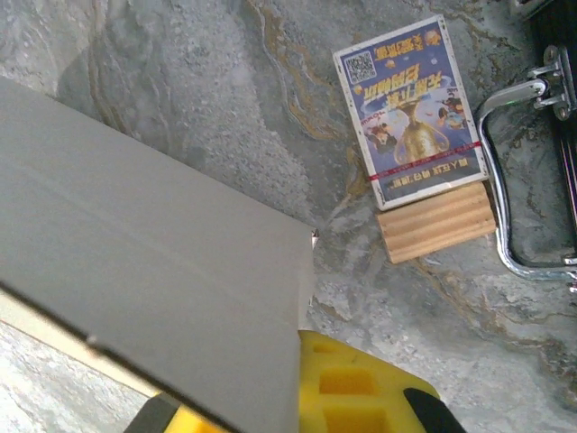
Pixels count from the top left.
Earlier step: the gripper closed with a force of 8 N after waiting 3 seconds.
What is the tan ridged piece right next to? The colourful printed rectangle with a QR code
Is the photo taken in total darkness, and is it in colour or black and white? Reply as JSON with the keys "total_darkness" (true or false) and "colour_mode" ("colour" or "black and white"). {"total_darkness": false, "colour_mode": "colour"}
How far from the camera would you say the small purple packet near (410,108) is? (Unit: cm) 18.5 cm.
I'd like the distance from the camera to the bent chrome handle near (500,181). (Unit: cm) 19.1 cm.
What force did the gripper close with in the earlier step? 8 N
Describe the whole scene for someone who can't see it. A grey stone-patterned surface is seen from above, with a large plain pale grey box-like object covering much of the left side and yellow gripper parts at the bottom. To the right are a colourful printed rectangle, a tan ridged piece and a shiny metal handle attached to something dark.
